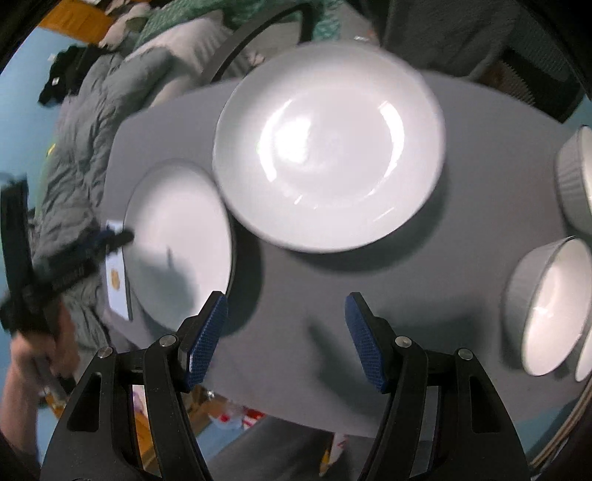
farther one between the spot at pixel (265, 106) and the spot at pixel (205, 261)	the spot at pixel (205, 261)
the large plate near (329, 151) or the spot at pixel (213, 313) nearer camera	the spot at pixel (213, 313)
farther from camera (the spot at pixel (150, 78) vs the spot at pixel (228, 143))	the spot at pixel (150, 78)
estimated depth of the spot at pixel (468, 138)	13.1 centimetres
